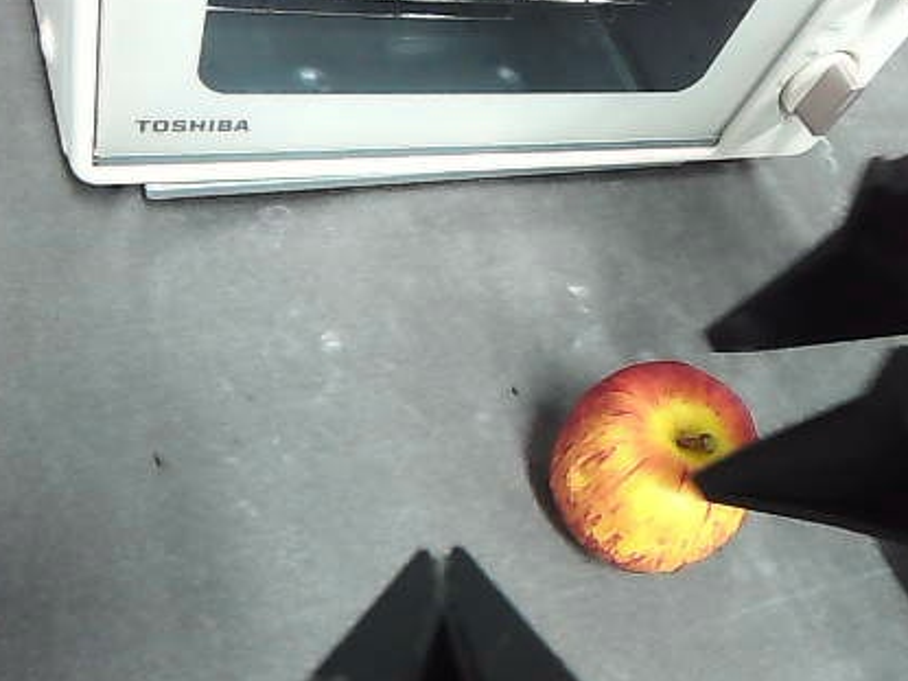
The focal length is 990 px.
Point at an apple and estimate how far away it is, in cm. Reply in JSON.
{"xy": [657, 421], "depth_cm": 35.0}
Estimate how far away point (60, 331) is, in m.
0.366
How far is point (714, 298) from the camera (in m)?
0.484
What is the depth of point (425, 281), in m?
0.434
